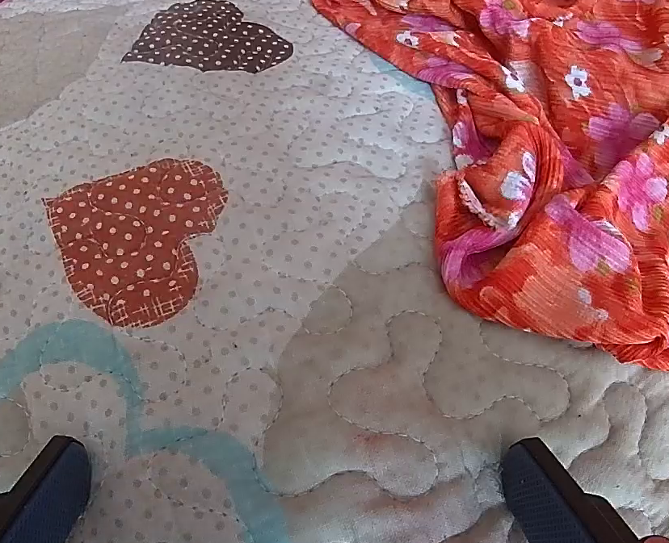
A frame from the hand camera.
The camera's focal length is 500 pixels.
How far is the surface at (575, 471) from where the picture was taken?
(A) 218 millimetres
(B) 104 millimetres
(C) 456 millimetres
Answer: B
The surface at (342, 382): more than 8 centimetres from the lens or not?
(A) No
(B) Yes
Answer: B
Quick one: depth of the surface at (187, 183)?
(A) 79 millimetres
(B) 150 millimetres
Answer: B
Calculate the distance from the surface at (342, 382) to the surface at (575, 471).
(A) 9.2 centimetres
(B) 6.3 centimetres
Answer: B
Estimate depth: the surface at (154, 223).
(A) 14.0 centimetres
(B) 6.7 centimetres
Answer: A
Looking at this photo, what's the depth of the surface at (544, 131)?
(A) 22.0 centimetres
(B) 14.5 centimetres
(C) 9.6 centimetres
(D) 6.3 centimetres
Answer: B
